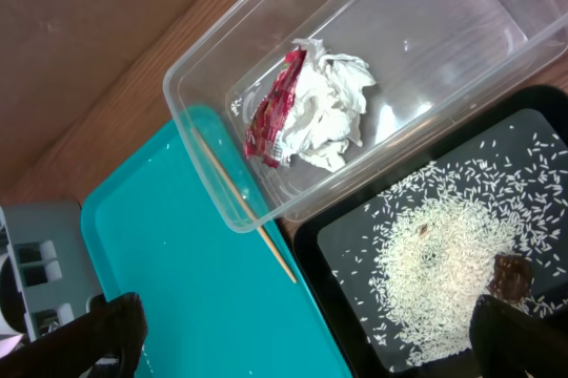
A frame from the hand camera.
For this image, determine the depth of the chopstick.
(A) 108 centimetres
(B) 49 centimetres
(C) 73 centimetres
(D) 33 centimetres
D
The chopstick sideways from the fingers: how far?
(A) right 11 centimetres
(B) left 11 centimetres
B
